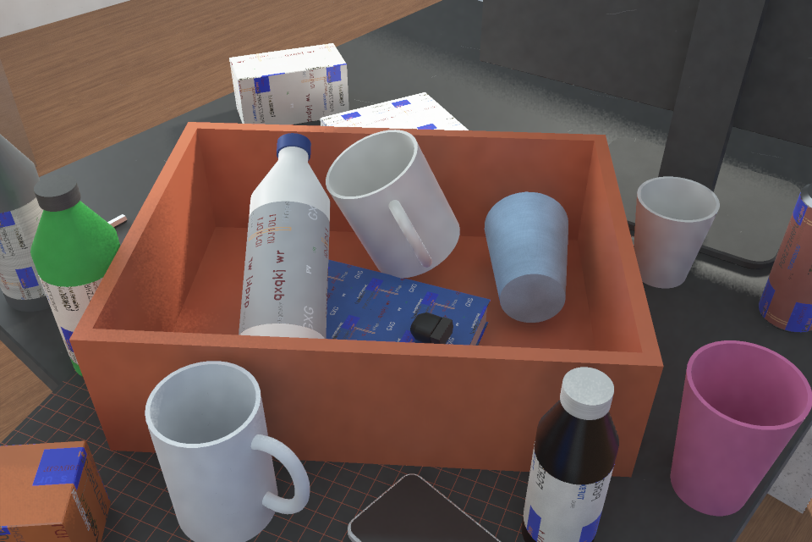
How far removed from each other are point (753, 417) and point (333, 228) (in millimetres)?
440

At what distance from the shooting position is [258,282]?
0.621 metres

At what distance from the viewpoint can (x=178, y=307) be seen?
2.413ft

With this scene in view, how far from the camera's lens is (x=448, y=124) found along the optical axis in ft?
3.185

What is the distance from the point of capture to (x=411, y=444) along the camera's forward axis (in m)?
0.598

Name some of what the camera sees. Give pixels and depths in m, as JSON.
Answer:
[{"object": "bottle", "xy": [287, 249], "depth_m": 0.630}, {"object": "monitor", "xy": [688, 77], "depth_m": 0.776}]

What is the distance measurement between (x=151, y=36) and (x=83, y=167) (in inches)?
86.00

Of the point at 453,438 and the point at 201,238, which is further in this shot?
the point at 201,238

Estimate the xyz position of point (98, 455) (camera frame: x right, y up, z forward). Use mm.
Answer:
(-238, -142, 622)

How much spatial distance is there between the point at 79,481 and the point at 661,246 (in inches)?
20.43

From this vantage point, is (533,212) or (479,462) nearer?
(479,462)

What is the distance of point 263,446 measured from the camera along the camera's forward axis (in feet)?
1.679

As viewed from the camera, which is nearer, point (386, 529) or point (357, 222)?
point (386, 529)

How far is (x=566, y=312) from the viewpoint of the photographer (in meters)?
0.743

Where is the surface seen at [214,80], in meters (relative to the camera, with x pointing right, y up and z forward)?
(-0.633, 0.631, 2.661)

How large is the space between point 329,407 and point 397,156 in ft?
0.864

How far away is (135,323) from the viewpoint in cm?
63.6

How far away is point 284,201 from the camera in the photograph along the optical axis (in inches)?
25.61
